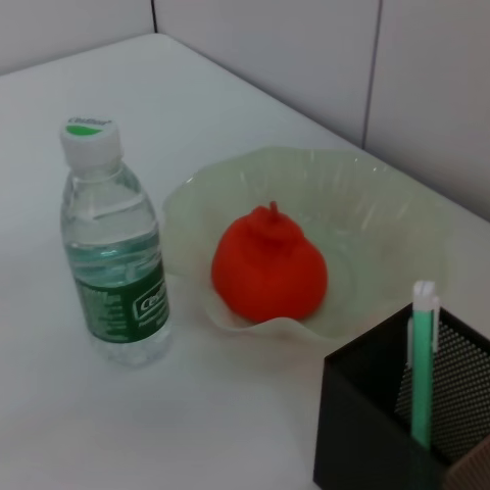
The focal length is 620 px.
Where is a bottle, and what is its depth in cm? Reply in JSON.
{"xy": [109, 227], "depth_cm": 36.3}
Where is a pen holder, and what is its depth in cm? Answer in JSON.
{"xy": [368, 451], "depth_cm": 29.5}
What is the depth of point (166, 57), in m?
0.830
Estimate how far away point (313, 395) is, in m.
0.407
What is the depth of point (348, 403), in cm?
28.9
